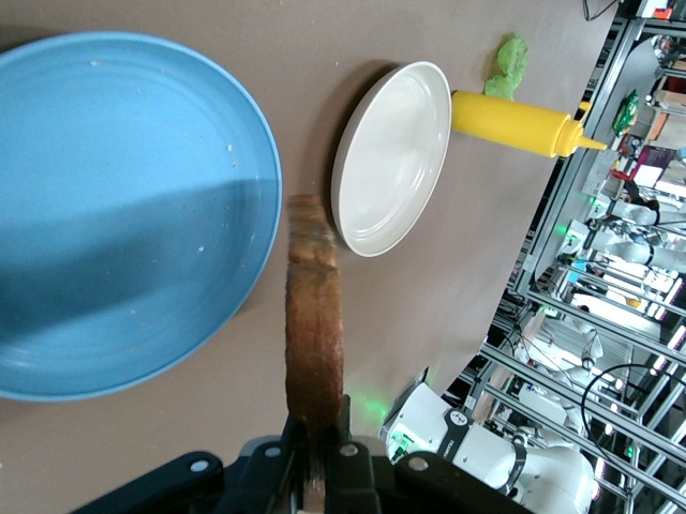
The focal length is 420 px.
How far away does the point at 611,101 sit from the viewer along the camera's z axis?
5.155ft

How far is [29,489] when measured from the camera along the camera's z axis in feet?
0.847

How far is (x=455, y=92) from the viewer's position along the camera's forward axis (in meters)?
0.497

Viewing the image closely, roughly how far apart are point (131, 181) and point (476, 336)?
4.209ft

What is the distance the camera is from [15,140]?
0.172 metres

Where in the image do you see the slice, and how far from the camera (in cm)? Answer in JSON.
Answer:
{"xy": [312, 348], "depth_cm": 12.5}

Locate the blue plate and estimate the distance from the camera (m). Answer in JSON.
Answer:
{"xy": [129, 214], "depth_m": 0.226}

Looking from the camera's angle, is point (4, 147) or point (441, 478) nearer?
point (441, 478)

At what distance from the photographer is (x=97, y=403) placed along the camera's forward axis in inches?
10.69

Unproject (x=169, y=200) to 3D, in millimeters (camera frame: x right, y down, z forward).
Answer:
(-103, -36, 242)

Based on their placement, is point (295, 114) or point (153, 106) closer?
point (153, 106)

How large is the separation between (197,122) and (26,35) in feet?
0.267

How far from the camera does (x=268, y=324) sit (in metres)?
0.391

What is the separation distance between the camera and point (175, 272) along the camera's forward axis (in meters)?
0.264

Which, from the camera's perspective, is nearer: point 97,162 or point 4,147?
point 4,147

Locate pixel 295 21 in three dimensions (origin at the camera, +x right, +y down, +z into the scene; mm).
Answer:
(-34, -159, 273)

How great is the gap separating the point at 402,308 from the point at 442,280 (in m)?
0.145

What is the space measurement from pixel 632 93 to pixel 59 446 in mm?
2358

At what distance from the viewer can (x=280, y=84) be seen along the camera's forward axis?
28.4 cm
